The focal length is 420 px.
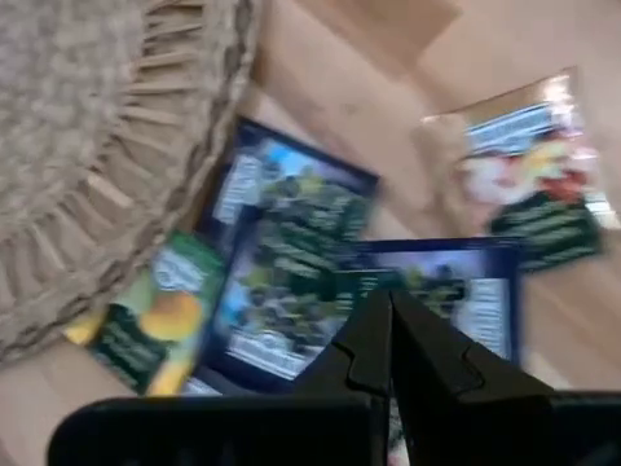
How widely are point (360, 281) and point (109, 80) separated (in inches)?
6.67

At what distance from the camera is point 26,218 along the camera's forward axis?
0.24 m

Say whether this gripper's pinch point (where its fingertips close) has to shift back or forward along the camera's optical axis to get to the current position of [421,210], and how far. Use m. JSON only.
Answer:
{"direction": "forward", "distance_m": 0.070}

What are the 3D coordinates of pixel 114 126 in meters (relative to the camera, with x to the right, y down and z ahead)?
(-0.100, -0.055, 0.227)

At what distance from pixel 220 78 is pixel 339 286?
0.376ft

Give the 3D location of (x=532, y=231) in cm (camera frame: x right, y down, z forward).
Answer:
(8.9, -0.1, 16.0)

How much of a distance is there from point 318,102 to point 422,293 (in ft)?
0.33

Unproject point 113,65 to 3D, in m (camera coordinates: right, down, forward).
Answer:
(-0.102, -0.088, 0.231)

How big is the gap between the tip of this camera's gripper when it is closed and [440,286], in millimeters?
65

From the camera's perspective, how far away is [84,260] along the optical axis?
222mm

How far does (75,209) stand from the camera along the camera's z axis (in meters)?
0.23

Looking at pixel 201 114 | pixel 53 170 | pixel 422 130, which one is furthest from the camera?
pixel 53 170

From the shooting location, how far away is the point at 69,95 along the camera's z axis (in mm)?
238

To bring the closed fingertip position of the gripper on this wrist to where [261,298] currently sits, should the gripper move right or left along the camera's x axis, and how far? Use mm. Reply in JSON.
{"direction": "left", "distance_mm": 43}

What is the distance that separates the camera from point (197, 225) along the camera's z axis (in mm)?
206

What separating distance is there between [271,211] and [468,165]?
0.09 m

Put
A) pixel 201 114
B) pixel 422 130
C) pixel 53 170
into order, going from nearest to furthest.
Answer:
pixel 422 130, pixel 201 114, pixel 53 170

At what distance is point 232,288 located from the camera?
0.634 ft

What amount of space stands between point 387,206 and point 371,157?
2.3cm

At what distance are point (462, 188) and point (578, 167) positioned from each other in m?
0.05

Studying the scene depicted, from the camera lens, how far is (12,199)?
0.791 ft

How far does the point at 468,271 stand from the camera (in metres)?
0.16

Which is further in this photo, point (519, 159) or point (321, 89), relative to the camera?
point (321, 89)

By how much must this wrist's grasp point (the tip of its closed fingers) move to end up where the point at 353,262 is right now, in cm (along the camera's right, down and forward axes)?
(-0.4, -0.7, 7.0)

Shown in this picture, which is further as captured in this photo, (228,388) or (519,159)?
(228,388)

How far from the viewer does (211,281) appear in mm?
197

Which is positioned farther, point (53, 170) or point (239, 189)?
point (53, 170)
